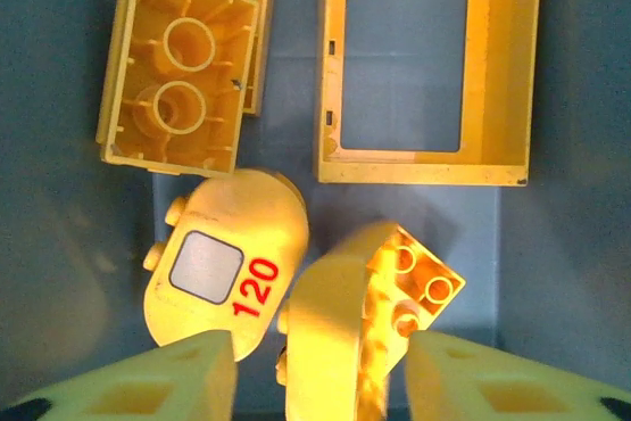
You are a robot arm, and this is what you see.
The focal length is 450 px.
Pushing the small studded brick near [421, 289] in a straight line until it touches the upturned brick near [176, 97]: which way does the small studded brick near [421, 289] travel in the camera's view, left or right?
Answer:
Left.
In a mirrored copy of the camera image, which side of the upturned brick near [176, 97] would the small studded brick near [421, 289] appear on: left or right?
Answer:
Left.
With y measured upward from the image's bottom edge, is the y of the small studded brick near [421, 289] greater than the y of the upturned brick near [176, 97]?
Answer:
No.
